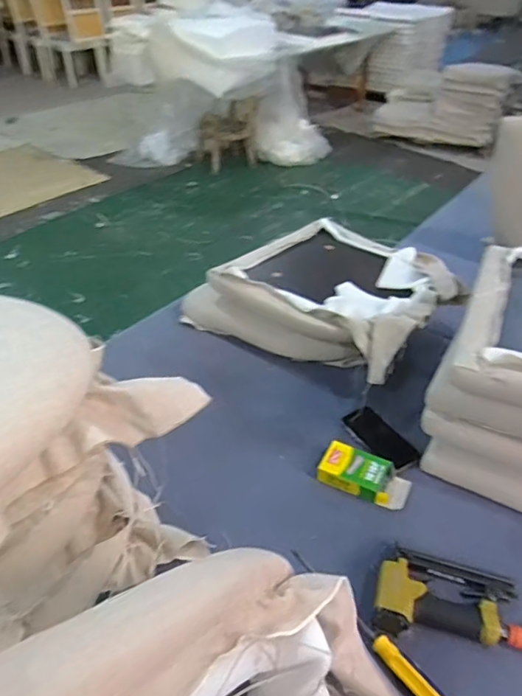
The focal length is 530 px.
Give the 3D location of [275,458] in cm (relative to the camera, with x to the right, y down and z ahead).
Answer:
(2.7, 20.8, 100.2)

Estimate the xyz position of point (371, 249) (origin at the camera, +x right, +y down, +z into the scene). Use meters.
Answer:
(0.299, -0.265, 1.431)

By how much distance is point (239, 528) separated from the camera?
89.3cm

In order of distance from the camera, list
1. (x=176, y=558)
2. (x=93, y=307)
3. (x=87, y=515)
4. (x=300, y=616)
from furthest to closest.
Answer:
(x=93, y=307) > (x=176, y=558) > (x=87, y=515) > (x=300, y=616)

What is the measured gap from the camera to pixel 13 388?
22.46 inches

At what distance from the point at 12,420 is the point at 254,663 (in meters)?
0.33

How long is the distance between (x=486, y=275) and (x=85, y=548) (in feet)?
2.92

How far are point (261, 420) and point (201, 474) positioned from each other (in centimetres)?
17.5

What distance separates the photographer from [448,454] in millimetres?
947

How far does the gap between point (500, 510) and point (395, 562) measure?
0.24 meters

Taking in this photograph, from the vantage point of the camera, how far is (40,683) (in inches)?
9.22

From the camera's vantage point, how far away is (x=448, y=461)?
95.5 cm

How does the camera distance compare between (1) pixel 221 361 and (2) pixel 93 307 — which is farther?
(2) pixel 93 307

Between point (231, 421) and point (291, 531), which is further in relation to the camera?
point (231, 421)

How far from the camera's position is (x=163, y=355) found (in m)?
1.22

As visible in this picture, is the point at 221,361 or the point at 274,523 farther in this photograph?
the point at 221,361

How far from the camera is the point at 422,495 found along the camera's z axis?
3.024ft

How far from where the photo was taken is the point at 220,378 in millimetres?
1175

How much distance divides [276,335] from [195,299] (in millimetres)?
228

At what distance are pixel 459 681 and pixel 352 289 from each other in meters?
0.74

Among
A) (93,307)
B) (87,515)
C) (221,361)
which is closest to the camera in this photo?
(87,515)

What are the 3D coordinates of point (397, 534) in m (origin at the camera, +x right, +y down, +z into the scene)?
(0.223, 0.305, 0.871)

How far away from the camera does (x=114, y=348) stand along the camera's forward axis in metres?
1.22
